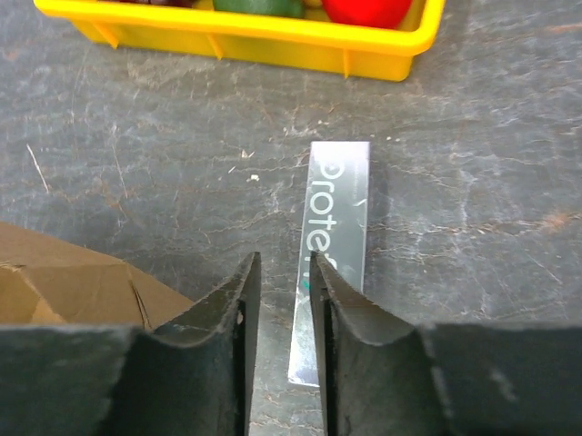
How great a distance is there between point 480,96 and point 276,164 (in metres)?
0.178

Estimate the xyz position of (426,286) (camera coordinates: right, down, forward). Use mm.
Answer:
(99, 50, 258)

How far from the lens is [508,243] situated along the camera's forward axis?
0.255 m

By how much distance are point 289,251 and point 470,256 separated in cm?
13.4

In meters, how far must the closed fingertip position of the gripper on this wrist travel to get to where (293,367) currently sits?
0.106

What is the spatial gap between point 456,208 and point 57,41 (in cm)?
46.1

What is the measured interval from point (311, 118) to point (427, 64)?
0.111 m

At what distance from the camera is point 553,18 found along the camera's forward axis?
0.298m

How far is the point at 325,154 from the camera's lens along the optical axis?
26.0 centimetres

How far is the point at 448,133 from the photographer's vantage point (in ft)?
0.941

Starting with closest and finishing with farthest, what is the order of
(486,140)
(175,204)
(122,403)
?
1. (122,403)
2. (486,140)
3. (175,204)

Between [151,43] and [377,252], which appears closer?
[377,252]

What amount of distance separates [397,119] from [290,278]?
0.160 metres

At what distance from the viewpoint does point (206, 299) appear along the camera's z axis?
9.7 cm

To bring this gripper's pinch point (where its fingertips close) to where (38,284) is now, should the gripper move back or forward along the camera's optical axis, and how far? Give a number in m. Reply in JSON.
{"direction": "back", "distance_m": 0.036}

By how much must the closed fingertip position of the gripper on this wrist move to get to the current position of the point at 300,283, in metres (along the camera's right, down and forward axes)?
(0.010, 0.025, 0.088)

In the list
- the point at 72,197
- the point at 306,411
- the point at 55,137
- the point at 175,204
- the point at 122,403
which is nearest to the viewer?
the point at 122,403

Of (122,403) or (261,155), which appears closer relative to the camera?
(122,403)

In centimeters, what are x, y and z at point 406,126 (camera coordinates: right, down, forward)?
(9.8, -7.7, 29.5)

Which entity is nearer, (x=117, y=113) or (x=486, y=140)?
(x=486, y=140)

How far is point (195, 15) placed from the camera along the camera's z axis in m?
0.289

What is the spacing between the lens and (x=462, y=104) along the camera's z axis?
29.1 centimetres

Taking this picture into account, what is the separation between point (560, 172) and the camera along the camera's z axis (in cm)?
26.2

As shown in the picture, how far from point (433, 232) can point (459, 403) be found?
255 millimetres

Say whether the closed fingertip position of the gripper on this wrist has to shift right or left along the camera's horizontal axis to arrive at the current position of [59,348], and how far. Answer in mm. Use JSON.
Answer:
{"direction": "left", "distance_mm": 19}

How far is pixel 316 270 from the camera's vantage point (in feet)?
0.407

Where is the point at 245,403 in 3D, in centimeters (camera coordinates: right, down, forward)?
(-1.2, 5.1, 9.7)
